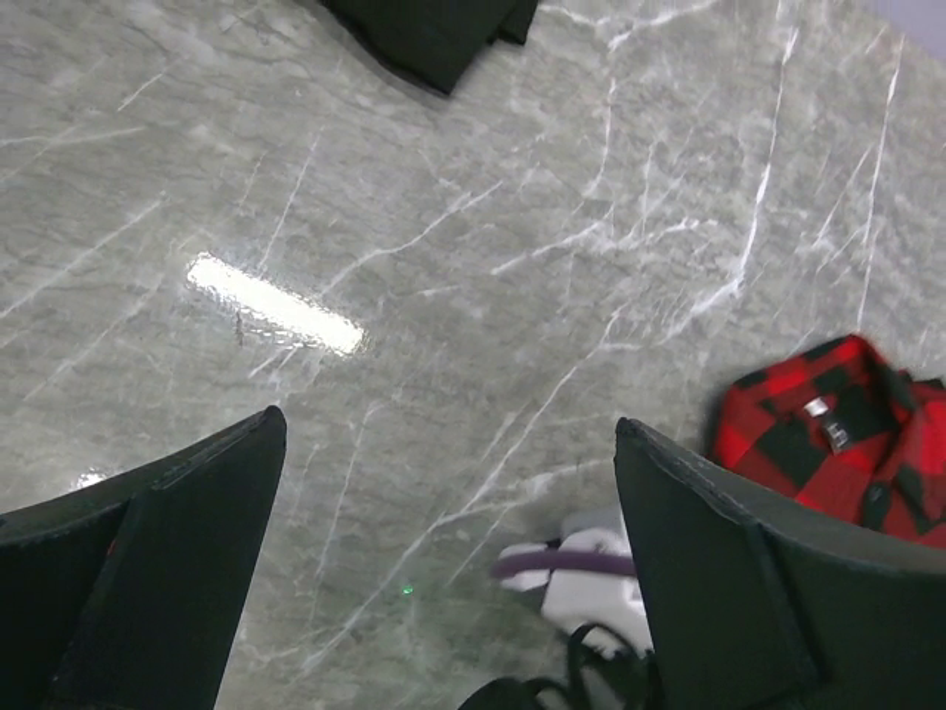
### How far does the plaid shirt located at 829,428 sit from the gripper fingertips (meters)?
0.333

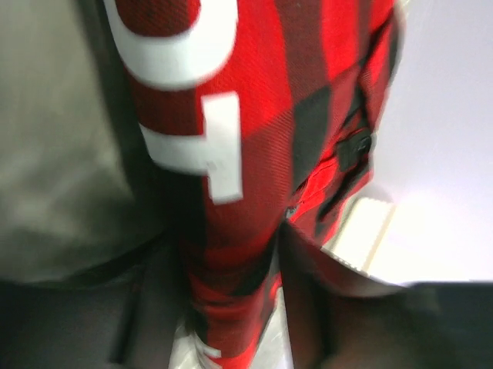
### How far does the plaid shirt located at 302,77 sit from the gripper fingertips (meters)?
0.075

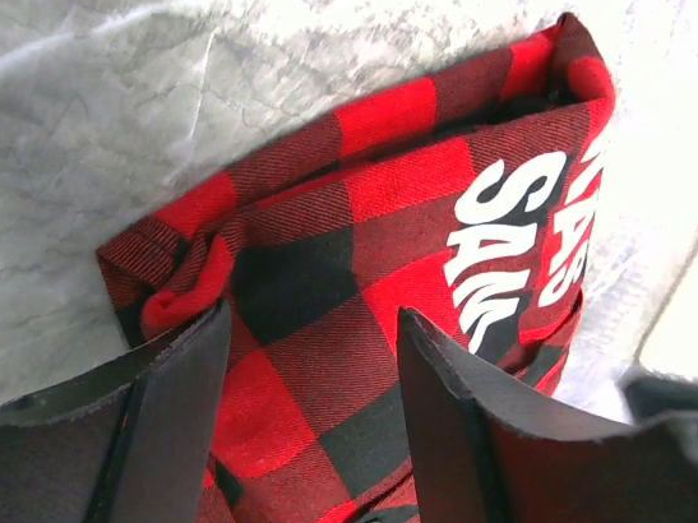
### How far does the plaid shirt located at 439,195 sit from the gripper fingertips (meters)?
0.054

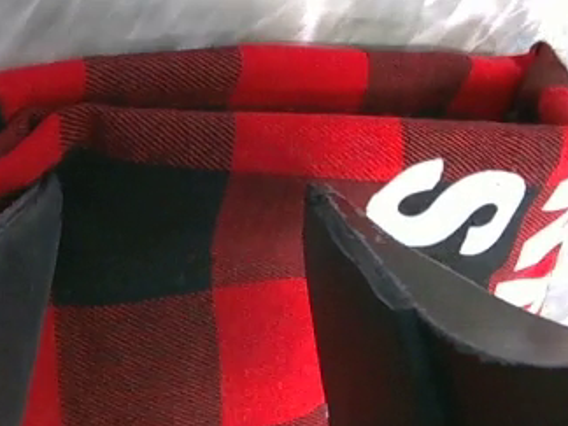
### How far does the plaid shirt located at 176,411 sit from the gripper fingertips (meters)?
0.062

